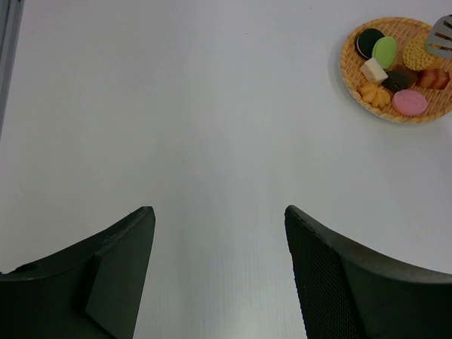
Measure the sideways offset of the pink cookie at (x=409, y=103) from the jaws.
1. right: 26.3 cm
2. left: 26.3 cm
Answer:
1.
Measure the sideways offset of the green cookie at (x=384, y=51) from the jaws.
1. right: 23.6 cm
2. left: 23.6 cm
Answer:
1.
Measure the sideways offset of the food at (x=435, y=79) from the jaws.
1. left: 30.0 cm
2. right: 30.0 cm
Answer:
2.
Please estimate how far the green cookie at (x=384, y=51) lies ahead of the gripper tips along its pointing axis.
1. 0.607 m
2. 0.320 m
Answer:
2.
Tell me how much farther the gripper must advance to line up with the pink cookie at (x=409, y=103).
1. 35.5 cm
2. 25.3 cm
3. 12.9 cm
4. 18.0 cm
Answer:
2.
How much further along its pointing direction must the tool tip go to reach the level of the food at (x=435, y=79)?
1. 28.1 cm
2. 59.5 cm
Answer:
1.
